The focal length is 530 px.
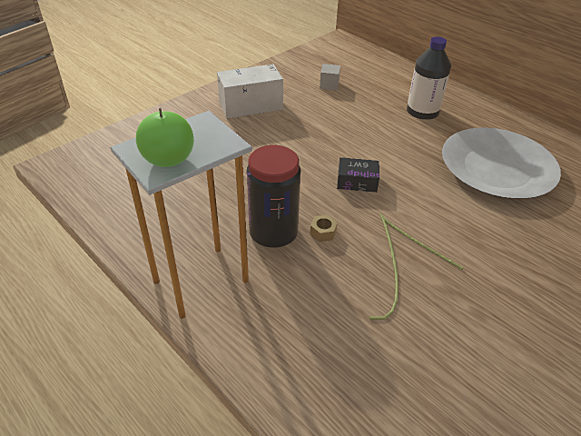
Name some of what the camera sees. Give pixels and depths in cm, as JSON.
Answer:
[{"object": "plate", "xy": [501, 163], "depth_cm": 99.4}, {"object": "nut", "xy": [325, 223], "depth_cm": 85.9}, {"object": "bottle", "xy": [429, 81], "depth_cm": 104.2}]

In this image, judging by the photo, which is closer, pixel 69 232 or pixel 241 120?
pixel 69 232

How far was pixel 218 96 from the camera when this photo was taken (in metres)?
1.15

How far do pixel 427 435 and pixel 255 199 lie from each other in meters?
0.38

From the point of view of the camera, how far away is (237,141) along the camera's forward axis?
24.40 inches

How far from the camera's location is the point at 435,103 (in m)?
1.08

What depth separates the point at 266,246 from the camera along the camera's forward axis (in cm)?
82.2

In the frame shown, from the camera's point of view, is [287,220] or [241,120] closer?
[287,220]

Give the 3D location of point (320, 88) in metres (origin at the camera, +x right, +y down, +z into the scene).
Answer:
(0.066, -0.289, 1.183)

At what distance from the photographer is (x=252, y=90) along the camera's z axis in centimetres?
106.1

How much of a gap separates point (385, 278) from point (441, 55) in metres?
0.49

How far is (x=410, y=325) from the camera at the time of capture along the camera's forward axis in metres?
0.73

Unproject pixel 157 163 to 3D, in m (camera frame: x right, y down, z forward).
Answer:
(-0.141, -0.057, 0.560)

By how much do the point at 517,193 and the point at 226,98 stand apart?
57.4 centimetres

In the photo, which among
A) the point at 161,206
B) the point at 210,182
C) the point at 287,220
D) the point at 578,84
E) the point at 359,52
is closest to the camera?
the point at 161,206

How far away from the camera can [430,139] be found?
1.05m

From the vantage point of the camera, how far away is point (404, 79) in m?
1.22

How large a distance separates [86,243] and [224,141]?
34.4 centimetres
